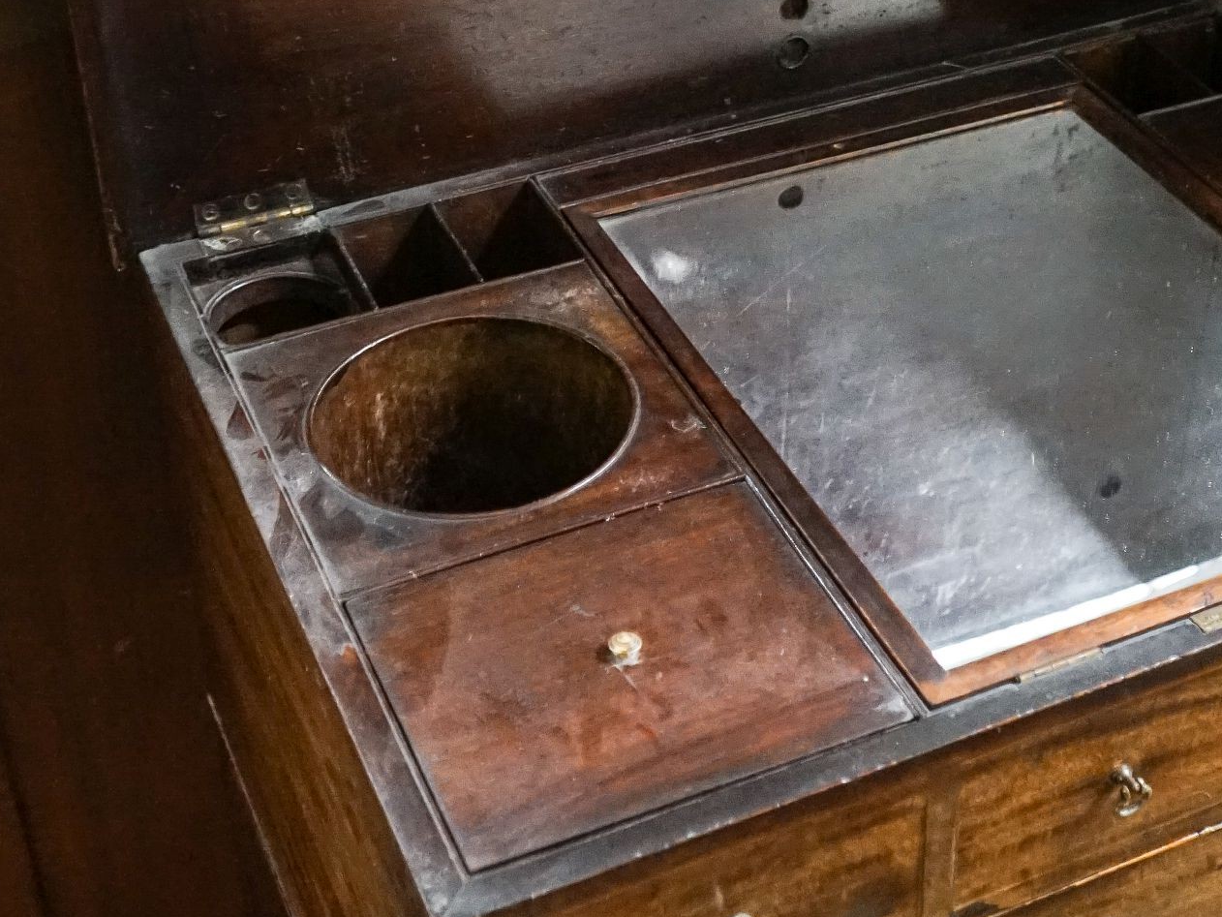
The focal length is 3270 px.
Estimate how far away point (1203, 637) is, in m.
1.442
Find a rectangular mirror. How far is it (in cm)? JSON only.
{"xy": [1027, 377], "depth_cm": 168.8}
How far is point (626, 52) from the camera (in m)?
1.725
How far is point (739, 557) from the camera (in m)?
1.470
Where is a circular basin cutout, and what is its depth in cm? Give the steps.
Location: (473, 414)
Opposite edges: (307, 435), (638, 397)
Size in the image = √((638 − 307)² + (435 − 397)²) = 333 px
Real size ≈ 16.6 cm
Distance from the camera = focal length × real size ÷ size in the image = 3270 × 16.6 ÷ 333 = 163.0 cm
